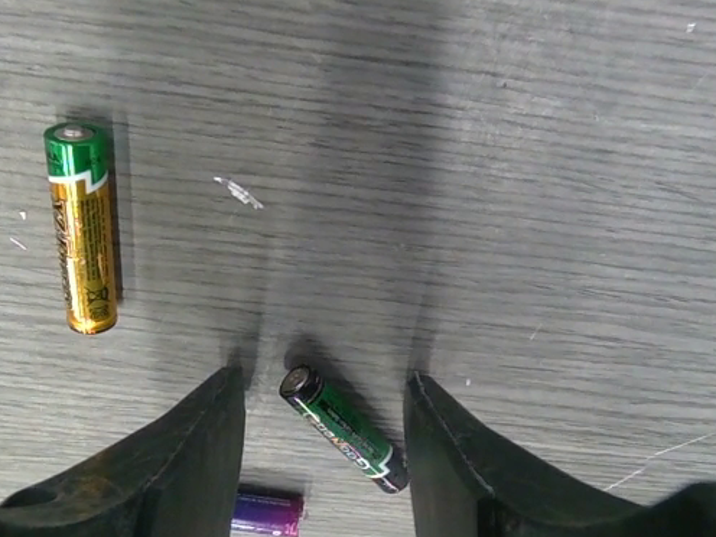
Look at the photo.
What side-to-side motion aligns the claw with the battery at pixel (74,140)? Report lengths in cm.
=> left 4.2
How far does the hand need to go straight ahead to be even with the battery at pixel (74,140)? Report lengths in cm. Leave out the unit.
=> 1.0
